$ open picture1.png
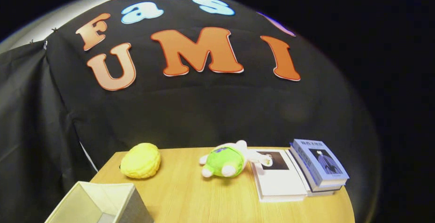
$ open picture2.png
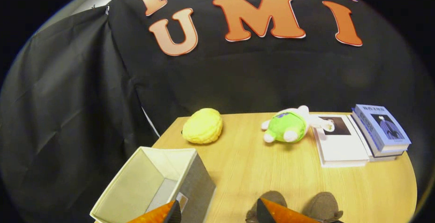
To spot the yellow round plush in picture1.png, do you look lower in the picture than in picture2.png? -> Yes.
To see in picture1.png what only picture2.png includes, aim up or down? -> Down.
